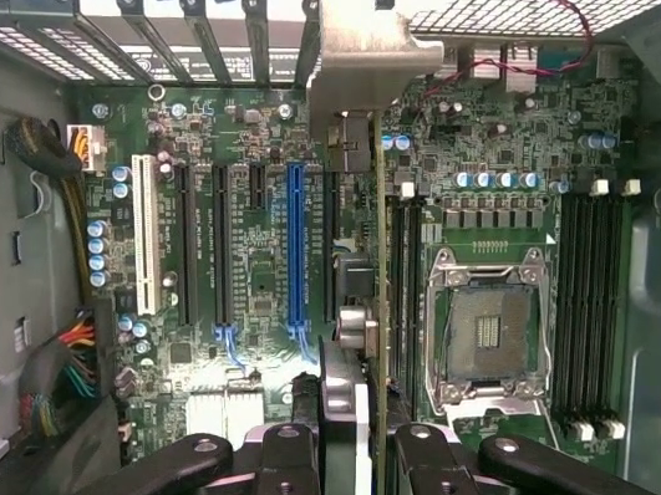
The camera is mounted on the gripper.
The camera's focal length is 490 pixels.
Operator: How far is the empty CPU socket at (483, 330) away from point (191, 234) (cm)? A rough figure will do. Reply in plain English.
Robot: Straight-line distance, the empty CPU socket at (483, 330) to point (191, 234): 18 cm.
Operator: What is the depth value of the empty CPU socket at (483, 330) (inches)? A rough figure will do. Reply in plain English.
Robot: Measured from the camera, the empty CPU socket at (483, 330) is 12 in away.
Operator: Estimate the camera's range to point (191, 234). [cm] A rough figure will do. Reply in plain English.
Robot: Measured from the camera, point (191, 234) is 27 cm away.
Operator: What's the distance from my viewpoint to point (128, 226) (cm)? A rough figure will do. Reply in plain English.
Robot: From where the picture was taken, point (128, 226) is about 27 cm away.
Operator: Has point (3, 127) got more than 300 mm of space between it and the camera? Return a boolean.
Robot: false
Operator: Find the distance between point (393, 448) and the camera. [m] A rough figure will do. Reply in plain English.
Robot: The depth of point (393, 448) is 0.11 m.
